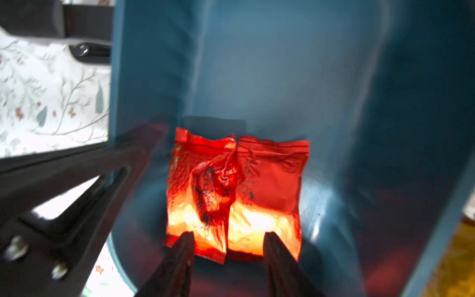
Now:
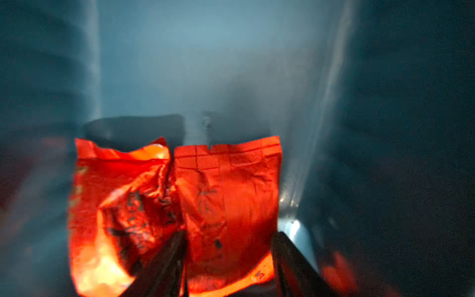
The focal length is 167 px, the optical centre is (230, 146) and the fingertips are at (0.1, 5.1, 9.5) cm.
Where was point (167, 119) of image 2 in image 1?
[234, 122]
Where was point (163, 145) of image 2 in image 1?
[233, 138]
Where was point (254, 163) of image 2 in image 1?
[287, 155]
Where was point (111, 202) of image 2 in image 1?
[198, 170]
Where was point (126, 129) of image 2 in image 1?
[207, 125]
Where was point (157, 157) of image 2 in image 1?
[227, 147]
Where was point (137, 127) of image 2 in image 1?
[215, 125]
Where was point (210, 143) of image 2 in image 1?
[260, 137]
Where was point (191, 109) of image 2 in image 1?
[250, 116]
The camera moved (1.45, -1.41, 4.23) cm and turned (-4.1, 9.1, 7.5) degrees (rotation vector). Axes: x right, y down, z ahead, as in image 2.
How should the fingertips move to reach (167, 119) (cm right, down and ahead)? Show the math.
Same point in image 1: (234, 122)
Lens distortion: small
Corrected for the turn = (234, 122) rotated by (4.1, -9.1, -7.5) degrees = (203, 111)
Shift in x = 203 − 167 = 36 px
Pixels from centre = 203 − 230 = -27 px
Depth = (focal length × move right − pixels from centre × move ahead) ÷ shift = (167 × 1.45 − (-27) × 4.23) ÷ 36 = (242.15 − (-114.21)) ÷ 36 = 356.36 ÷ 36 = 9.9 cm
Right of the camera = (x − centre x) × depth ÷ focal length = (167 − 230) × 9.9 ÷ 167 = -3.7 cm
Down from the camera = (y − centre y) × depth ÷ focal length = (119 − 146) × 9.9 ÷ 167 = -1.6 cm
Offset = (right, down, depth) − fingertips = (-3.7, -1.6, 9.9) − (0.1, 5.1, 9.5) = (-3.8, -6.7, 0.4) cm
Between the fingers? no
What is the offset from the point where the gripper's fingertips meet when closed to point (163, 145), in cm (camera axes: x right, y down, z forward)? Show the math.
Same point in image 1: (233, 138)
Lens distortion: small
Corrected for the turn = (233, 138) rotated by (4.1, -9.1, -7.5) degrees = (204, 127)
Shift in x = 204 − 163 = 41 px
Pixels from centre = 204 − 230 = -26 px
Depth = (focal length × move right − pixels from centre × move ahead) ÷ shift = (167 × 1.45 − (-26) × 4.23) ÷ 41 = (242.15 − (-109.98)) ÷ 41 = 352.13 ÷ 41 = 8.6 cm
Right of the camera = (x − centre x) × depth ÷ focal length = (163 − 230) × 8.6 ÷ 167 = -3.5 cm
Down from the camera = (y − centre y) × depth ÷ focal length = (145 − 146) × 8.6 ÷ 167 = -0.1 cm
Offset = (right, down, depth) − fingertips = (-3.5, -0.1, 8.6) − (0.1, 5.1, 9.5) = (-3.6, -5.2, -0.9) cm
Between the fingers? no
